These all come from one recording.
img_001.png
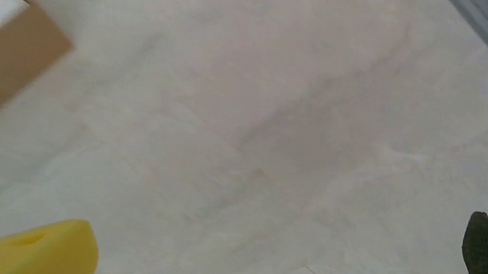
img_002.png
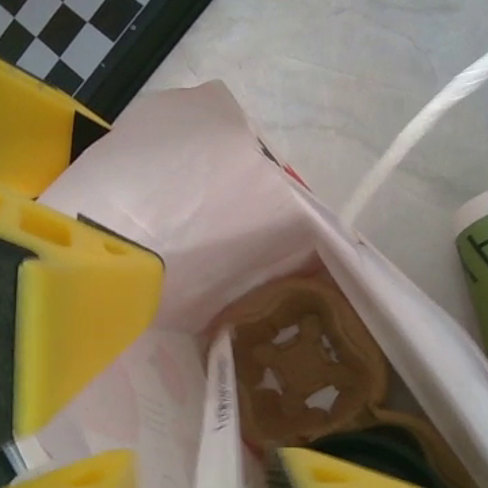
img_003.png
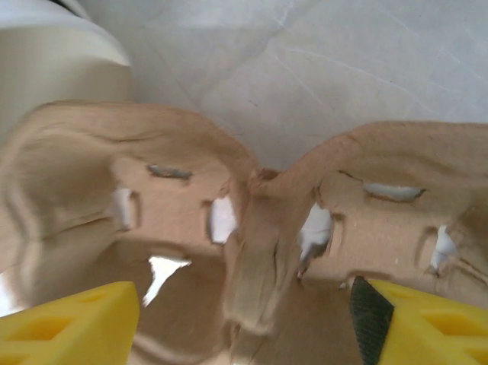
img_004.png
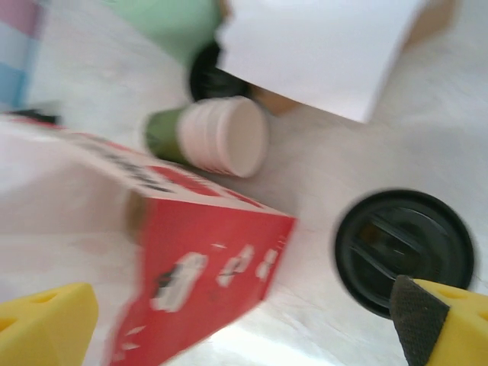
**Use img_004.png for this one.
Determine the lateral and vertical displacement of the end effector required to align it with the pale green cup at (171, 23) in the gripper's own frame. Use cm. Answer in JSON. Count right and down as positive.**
{"right_cm": -8.4, "down_cm": -8.8}

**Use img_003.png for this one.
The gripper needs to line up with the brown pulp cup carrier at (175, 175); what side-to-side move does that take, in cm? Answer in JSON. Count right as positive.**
{"right_cm": -3.3}

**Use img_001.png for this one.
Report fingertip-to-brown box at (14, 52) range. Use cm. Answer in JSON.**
{"answer_cm": 27.4}

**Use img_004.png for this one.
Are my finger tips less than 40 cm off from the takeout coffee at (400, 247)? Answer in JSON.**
{"answer": true}

